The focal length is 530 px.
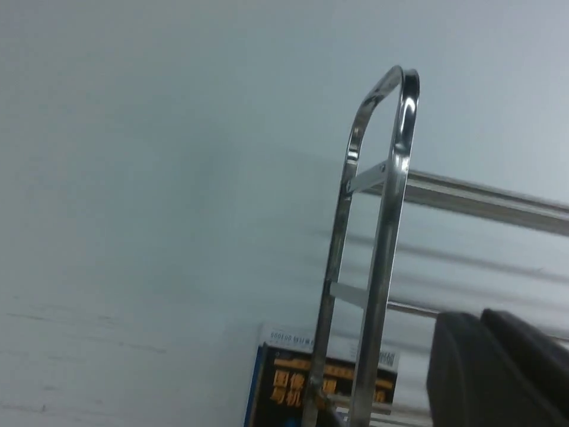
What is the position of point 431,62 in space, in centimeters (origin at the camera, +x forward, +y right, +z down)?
(98.9, 26.6, -27.4)

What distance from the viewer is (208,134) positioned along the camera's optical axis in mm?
916

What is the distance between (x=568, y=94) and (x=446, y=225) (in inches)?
13.47

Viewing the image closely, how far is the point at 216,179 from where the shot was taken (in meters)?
0.905

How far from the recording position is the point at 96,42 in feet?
2.980

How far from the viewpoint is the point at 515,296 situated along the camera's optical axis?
0.965 meters

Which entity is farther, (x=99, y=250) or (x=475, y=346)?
(x=99, y=250)

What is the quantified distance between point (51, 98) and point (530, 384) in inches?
36.63

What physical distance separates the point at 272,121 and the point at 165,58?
213 millimetres

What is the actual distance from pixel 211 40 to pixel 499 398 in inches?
36.58

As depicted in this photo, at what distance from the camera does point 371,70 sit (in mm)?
973

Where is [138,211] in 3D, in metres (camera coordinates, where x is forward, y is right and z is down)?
(0.877, -0.241, -0.003)

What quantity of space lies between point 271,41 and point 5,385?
2.350ft

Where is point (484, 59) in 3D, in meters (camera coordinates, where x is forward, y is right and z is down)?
(1.002, 0.367, -0.284)

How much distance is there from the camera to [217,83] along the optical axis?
3.059ft

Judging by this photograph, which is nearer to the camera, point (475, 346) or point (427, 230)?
point (475, 346)

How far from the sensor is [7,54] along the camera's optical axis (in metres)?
0.884

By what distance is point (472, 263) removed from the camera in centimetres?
96.1

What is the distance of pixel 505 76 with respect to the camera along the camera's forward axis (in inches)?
39.52

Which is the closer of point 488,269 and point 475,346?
point 475,346

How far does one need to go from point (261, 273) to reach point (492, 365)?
799mm
